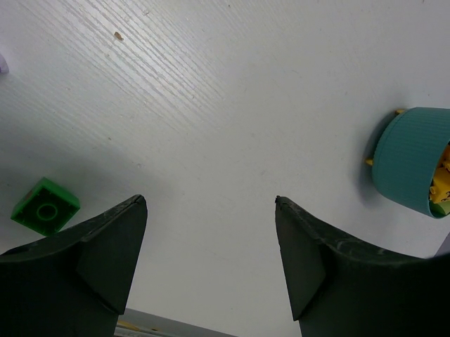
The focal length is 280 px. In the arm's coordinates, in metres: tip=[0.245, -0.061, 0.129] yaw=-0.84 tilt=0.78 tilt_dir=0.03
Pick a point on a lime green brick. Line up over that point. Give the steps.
Lime green brick: pixel (49, 205)
Where the gripper would land: (143, 154)
Offset right in the picture ≈ -0.078 m
Offset up in the picture ≈ -0.024 m
Picture right, in the arm's axes = (cos(yaw), sin(yaw)) = (cos(-0.84), sin(-0.84)) = (0.667, -0.745)
Picture up, in the arm's axes = (-sin(yaw), cos(yaw)) = (0.745, 0.667)
Move = offset right * picture right + offset up * picture up = -0.078 * (0.667, -0.745) + (-0.024) * (0.745, 0.667) = (-0.070, 0.042) m
Target = tip + move = (0.245, -0.061) + (-0.070, 0.042) = (0.175, -0.019) m
Length of the move = sqrt((-0.070)^2 + 0.042^2) = 0.082 m
Lined up already (within 0.02 m)? 0.082 >= 0.02, so no
